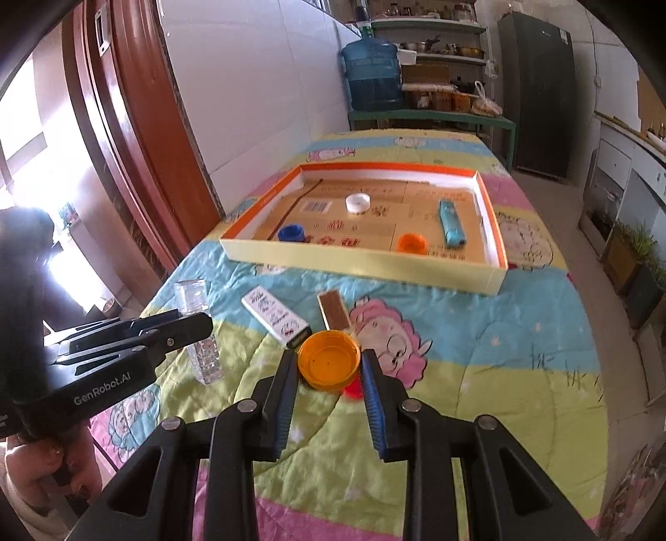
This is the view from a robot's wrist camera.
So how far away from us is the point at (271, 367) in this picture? 18.7 cm.
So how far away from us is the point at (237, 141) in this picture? 39.9 cm.
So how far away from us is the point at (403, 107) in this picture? 94.9 cm.
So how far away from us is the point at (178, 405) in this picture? 17.3 cm.
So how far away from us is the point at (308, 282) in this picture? 24.5 cm.
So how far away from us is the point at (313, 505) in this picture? 11.4 cm.
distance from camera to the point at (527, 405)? About 12.6 cm from the camera.
